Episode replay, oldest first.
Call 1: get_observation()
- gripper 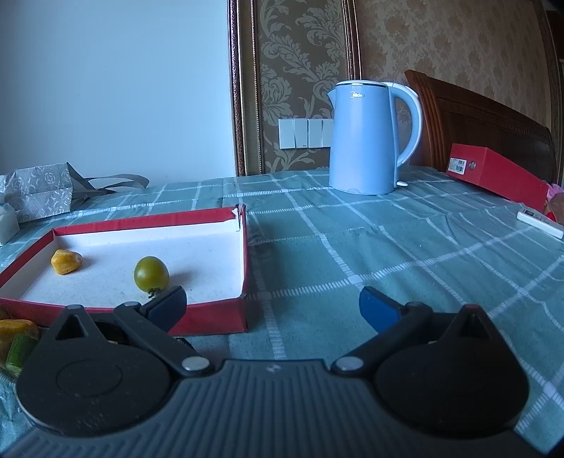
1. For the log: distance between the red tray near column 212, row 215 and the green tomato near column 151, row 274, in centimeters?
~14 cm
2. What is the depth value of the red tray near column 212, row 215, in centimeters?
Estimated at 34 cm.
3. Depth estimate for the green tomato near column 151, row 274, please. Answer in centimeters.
22 cm.
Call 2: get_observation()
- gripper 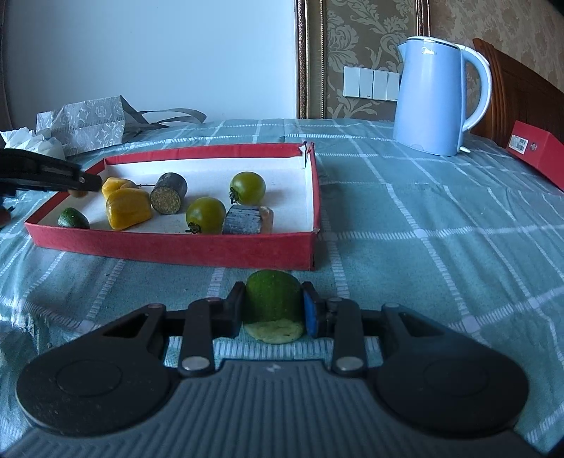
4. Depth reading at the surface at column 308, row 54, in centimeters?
I'd say 59 cm.
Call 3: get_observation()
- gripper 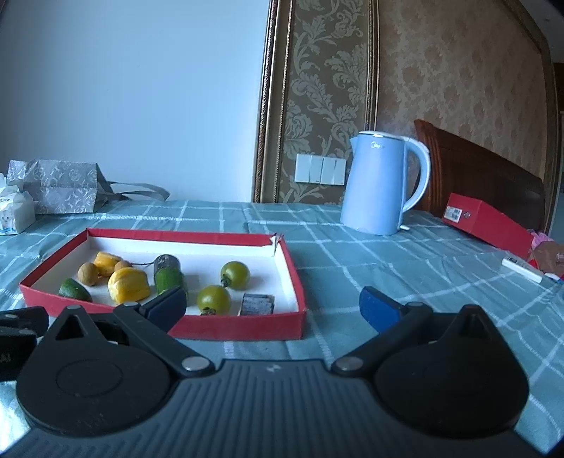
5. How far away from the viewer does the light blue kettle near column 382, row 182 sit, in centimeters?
It's about 55 cm away.
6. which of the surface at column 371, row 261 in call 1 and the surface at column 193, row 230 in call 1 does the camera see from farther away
I think the surface at column 193, row 230 in call 1.
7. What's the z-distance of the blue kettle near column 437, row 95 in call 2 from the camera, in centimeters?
About 37 cm.
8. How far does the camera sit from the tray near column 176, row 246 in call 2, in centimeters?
Approximately 18 cm.
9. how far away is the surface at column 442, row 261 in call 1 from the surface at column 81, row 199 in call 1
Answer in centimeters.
Somewhere around 73 cm.
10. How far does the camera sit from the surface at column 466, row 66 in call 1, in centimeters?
81 cm from the camera.
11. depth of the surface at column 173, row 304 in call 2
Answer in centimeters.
It's roughly 16 cm from the lens.
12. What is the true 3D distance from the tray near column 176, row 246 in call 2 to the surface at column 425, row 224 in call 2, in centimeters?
Just about 23 cm.
